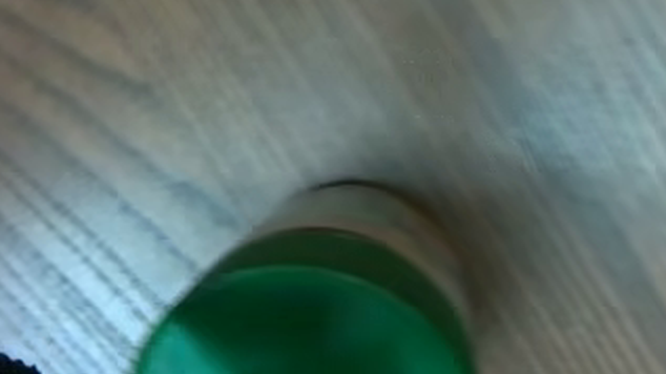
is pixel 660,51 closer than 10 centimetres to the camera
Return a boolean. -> False
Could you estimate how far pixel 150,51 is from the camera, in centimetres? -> About 20.7 centimetres.
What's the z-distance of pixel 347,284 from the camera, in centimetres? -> About 11.7 centimetres.
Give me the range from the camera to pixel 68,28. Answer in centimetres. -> About 21.0 centimetres.
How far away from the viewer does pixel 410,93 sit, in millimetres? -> About 195 millimetres.
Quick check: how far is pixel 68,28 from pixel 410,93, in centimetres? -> About 10.6 centimetres.
